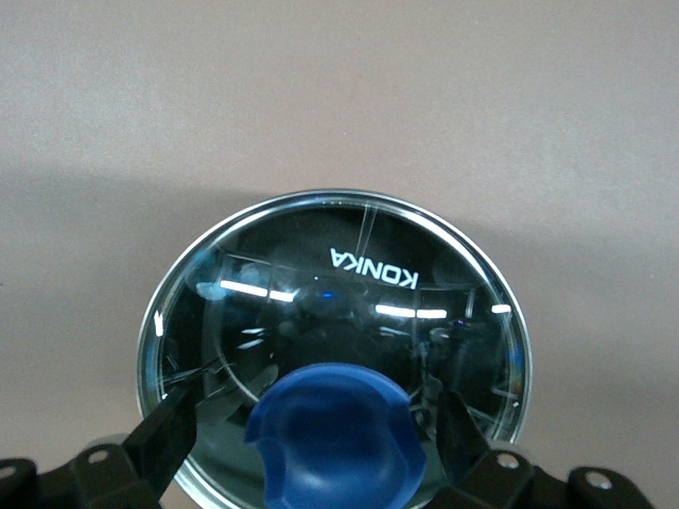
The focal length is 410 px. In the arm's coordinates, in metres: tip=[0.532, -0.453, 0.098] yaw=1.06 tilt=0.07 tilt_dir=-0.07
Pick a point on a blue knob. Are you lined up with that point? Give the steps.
Blue knob: at (336, 435)
Spot straight below the gripper: (317, 414)
Gap right in the picture ≈ 0.008 m
Gap up in the picture ≈ 0.008 m (as if seen from straight overhead; perspective puts the point's pixel below the landing spot)
Picture right, in the arm's axes = (cos(yaw), sin(yaw)) = (cos(1.06), sin(1.06)) = (0.489, 0.872)
Picture up, in the arm's axes = (-sin(yaw), cos(yaw)) = (-0.872, 0.489)
Move = gap right × picture right + gap up × picture up = 0.008 × (0.489, 0.872) + 0.008 × (-0.872, 0.489) = (-0.003, 0.011) m
Target = tip + move = (0.532, -0.453) + (-0.003, 0.011) = (0.529, -0.442) m
Length of the move = √((-0.003)² + 0.011²) = 0.011 m
Lined up (within 0.02 m)? 0.011 < 0.02, so yes
